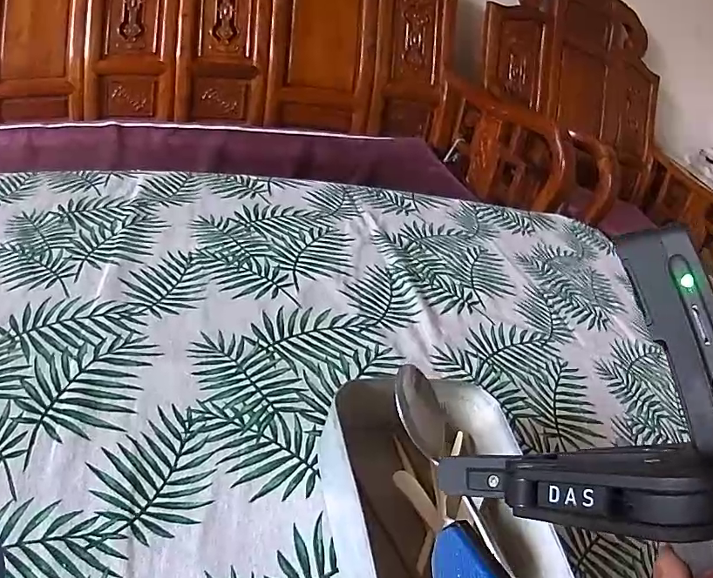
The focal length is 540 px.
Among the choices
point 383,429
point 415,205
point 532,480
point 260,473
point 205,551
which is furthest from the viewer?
point 415,205

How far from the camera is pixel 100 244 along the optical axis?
0.499 m

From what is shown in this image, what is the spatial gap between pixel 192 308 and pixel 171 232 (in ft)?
0.448

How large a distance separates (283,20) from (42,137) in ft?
2.105

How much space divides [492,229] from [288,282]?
0.376m

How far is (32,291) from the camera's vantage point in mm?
414

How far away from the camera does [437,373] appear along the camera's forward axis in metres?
0.457

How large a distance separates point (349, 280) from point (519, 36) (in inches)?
48.73

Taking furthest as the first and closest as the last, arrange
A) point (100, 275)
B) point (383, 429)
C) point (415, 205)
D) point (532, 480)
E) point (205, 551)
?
1. point (415, 205)
2. point (100, 275)
3. point (383, 429)
4. point (205, 551)
5. point (532, 480)

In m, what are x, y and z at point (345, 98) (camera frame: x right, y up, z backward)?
(-0.007, 0.491, -1.332)

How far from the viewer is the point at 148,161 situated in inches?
38.33

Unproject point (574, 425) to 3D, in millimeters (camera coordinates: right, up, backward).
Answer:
(205, -113, -452)

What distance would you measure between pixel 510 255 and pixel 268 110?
0.813 meters

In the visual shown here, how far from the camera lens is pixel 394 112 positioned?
138.2 centimetres

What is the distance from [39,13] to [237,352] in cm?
115.5

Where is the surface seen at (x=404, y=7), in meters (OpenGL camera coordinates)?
(0.168, 0.745, -1.286)

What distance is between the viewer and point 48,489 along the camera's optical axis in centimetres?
26.6

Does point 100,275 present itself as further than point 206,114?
No

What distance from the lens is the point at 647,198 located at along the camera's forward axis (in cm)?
163.2

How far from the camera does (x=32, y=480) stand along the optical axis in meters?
0.267

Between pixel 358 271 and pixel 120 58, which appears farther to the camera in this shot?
pixel 120 58

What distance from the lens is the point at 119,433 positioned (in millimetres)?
317

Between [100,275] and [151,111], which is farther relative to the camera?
[151,111]
